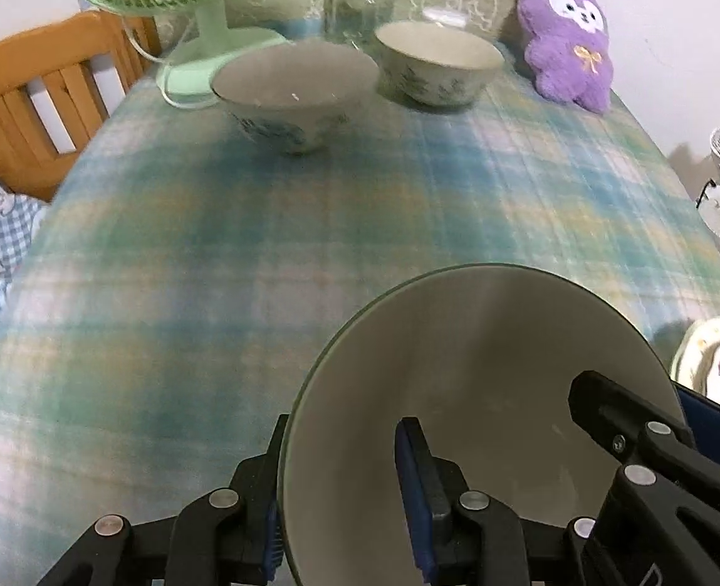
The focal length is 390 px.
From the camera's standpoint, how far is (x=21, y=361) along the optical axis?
185 mm

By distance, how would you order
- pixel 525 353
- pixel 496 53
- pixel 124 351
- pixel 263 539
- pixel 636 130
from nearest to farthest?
pixel 263 539 → pixel 525 353 → pixel 124 351 → pixel 496 53 → pixel 636 130

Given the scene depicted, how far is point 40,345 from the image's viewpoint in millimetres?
193

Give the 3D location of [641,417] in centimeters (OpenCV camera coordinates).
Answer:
(7.6, 3.1, 7.9)

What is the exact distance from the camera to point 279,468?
7.8 cm

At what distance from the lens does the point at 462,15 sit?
36.3cm

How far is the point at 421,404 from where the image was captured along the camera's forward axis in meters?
0.12

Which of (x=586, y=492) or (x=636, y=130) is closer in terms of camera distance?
(x=586, y=492)

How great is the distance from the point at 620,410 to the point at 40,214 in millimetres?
855

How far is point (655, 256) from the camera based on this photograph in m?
0.28

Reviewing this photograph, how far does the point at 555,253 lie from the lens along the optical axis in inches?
10.33

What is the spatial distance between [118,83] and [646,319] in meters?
0.77

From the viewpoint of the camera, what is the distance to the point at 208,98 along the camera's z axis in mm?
347

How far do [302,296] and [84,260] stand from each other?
171mm

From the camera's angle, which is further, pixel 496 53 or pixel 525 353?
pixel 496 53

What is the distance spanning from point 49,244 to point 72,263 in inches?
1.69

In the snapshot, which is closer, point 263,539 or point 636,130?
point 263,539

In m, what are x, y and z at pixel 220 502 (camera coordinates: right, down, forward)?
(-0.029, 0.043, 0.068)

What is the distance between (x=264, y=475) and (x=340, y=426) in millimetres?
24

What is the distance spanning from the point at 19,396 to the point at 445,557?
0.27 meters

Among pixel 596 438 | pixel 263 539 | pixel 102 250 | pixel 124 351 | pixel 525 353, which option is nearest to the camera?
pixel 263 539

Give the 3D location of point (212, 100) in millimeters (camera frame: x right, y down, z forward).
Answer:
(-148, -200, 340)

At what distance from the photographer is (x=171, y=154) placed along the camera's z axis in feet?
0.97
